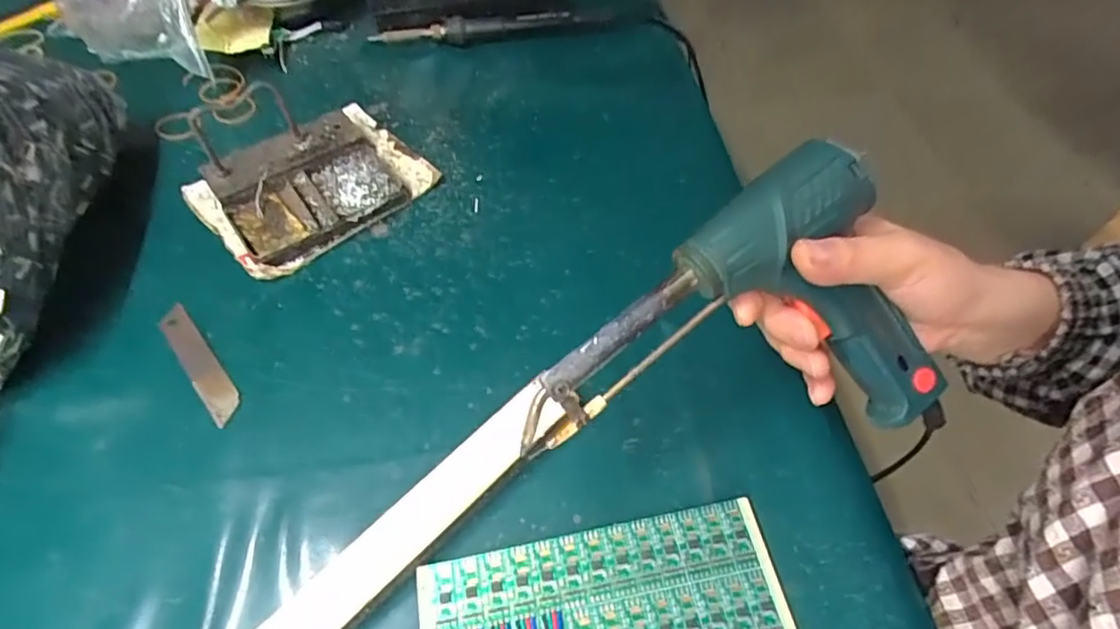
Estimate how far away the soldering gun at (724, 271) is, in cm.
28.0
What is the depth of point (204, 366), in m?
0.356
